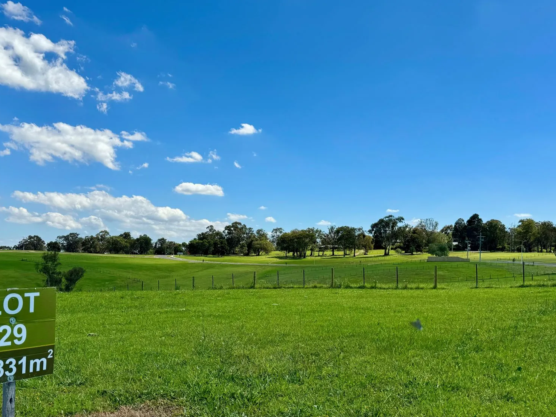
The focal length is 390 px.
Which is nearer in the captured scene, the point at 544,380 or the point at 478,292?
the point at 544,380

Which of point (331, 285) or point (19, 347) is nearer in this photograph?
point (19, 347)

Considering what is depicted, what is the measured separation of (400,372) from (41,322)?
5.50 meters

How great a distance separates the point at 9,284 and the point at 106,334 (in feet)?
192

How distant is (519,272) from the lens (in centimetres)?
4710

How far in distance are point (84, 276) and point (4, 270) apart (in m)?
17.4

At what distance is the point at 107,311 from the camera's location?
1595cm

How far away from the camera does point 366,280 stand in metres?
37.7

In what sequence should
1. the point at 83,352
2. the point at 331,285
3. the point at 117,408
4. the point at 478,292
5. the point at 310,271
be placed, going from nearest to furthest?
the point at 117,408 < the point at 83,352 < the point at 478,292 < the point at 331,285 < the point at 310,271

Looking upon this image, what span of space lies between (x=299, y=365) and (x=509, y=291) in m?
18.2

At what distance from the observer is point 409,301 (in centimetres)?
1733

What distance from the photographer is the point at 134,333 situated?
35.8ft

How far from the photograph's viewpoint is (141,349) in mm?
8679

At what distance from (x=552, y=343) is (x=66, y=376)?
31.7ft

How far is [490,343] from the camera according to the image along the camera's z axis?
8.51 m

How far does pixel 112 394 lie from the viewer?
19.5 feet

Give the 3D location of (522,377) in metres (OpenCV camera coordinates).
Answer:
(3.86, 2.69, 6.30)

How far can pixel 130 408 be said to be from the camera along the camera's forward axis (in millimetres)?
5481

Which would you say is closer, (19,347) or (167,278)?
(19,347)

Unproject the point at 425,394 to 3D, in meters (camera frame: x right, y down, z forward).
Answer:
(2.12, 2.70, 5.70)

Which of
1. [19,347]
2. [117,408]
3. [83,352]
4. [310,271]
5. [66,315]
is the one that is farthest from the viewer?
[310,271]

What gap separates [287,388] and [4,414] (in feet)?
12.2

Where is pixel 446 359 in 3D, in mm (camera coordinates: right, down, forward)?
(3160, 2850, 7429)
